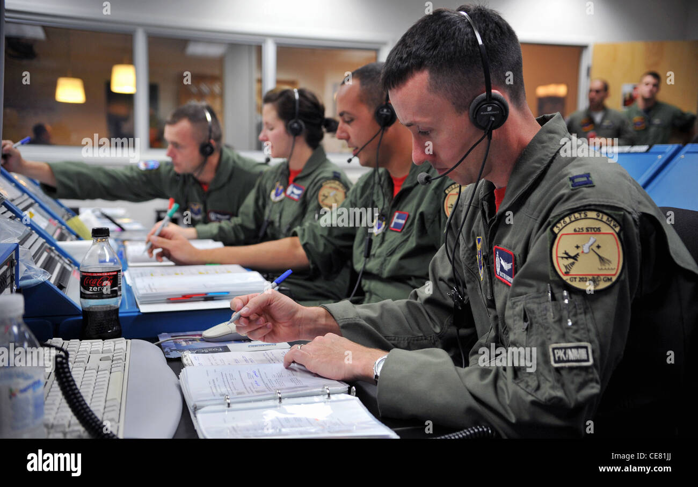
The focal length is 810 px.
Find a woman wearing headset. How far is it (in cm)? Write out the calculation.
Location: (280, 193)
Opposite edges: (223, 261), (320, 102)
Size in pixels = √((320 − 223)² + (261 − 102)²) = 186 px
True size ≈ 56.6 cm
Depth = focal length × true size / size in pixels = 810 × 56.6 / 186 = 246.5 cm
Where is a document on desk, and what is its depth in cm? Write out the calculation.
Location: (274, 402)
Opposite edges: (183, 392), (395, 434)
Size in pixels = √((395 − 183)² + (434 − 392)²) = 216 px
True size ≈ 27.1 cm
Depth = focal length × true size / size in pixels = 810 × 27.1 / 216 = 101.6 cm
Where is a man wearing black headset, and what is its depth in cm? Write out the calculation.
Location: (510, 267)
Opposite edges: (405, 34), (587, 431)
Size in pixels = √((587 − 405)² + (431 − 34)²) = 437 px
True size ≈ 58.1 cm
Depth = focal length × true size / size in pixels = 810 × 58.1 / 437 = 107.7 cm
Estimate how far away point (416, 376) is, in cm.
105.2
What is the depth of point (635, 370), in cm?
107.7
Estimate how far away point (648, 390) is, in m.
1.078
